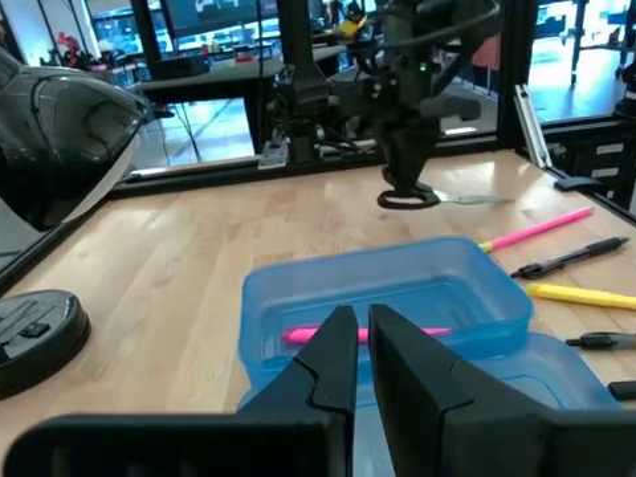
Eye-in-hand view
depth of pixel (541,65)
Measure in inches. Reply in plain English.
Approximately 160.6 inches.
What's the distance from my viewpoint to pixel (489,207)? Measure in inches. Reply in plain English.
Maybe 21.8 inches.
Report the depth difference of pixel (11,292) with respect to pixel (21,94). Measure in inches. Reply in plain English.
Close to 8.8 inches.
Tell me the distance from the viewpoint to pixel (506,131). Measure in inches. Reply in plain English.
It's roughly 29.0 inches from the lens.
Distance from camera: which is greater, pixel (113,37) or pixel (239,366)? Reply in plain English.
Pixel (113,37) is the farther one.
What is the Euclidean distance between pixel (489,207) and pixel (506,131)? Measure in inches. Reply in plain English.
It comes to 10.1 inches.
